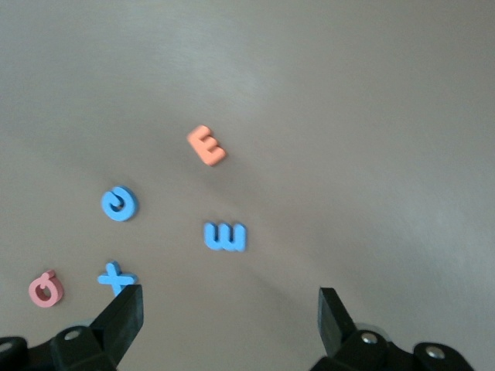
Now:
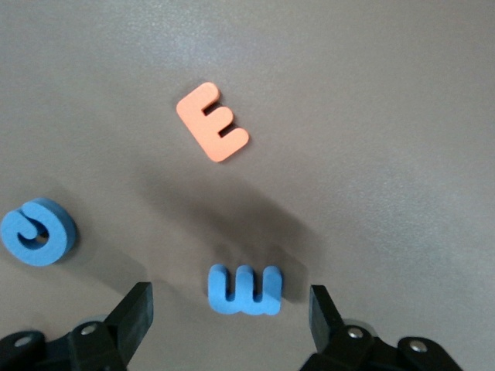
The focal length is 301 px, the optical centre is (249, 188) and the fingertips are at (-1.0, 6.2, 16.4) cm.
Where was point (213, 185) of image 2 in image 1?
[205, 177]
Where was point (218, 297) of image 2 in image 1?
[210, 239]
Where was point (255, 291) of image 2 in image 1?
[231, 237]
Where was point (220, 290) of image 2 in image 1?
[211, 236]
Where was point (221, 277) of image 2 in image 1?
[212, 228]
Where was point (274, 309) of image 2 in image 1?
[242, 248]
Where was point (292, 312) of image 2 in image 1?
[252, 250]
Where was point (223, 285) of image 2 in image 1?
[213, 233]
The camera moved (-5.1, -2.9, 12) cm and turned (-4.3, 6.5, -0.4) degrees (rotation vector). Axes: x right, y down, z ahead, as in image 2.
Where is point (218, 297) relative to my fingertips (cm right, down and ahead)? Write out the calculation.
Same point in image 1: (210, 239)
Lens distortion: small
Without the rotation = (210, 239) rotated by (4.3, -6.5, 0.4) degrees = (175, 216)
Shift in y = 216 - 297 = -81 px
Pixels from centre = 216 - 188 = 28 px
Depth = (focal length * move down - pixels from centre * move ahead) / shift = (301 * (-2.9) - 28 * 12) / (-81) = (-872.9 - 336) / (-81) = -1208.9 / (-81) = 14.9 cm
Right of the camera = (x - centre x) * depth / focal length = (218 - 249) * 14.9 / 301 = -1.5 cm
Down from the camera = (y - centre y) * depth / focal length = (297 - 188) * 14.9 / 301 = 5.4 cm
Offset = (right, down, depth) - fingertips = (-1.5, 5.4, 14.9) - (-1.0, 6.2, 16.4) = (-0.5, -0.8, -1.5) cm
Between the fingers? yes
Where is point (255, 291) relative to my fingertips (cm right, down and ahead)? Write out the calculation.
Same point in image 1: (231, 237)
Lens distortion: small
Without the rotation = (231, 237) rotated by (4.3, -6.5, 0.4) degrees = (196, 214)
Shift in y = 214 - 291 = -77 px
Pixels from centre = 214 - 188 = 26 px
Depth = (focal length * move down - pixels from centre * move ahead) / shift = (301 * (-2.9) - 26 * 12) / (-77) = (-872.9 - 312) / (-77) = -1184.9 / (-77) = 15.4 cm
Right of the camera = (x - centre x) * depth / focal length = (255 - 249) * 15.4 / 301 = 0.3 cm
Down from the camera = (y - centre y) * depth / focal length = (291 - 188) * 15.4 / 301 = 5.3 cm
Offset = (right, down, depth) - fingertips = (0.3, 5.3, 15.4) - (-1.0, 6.2, 16.4) = (1.3, -0.9, -1.0) cm
Between the fingers? maybe
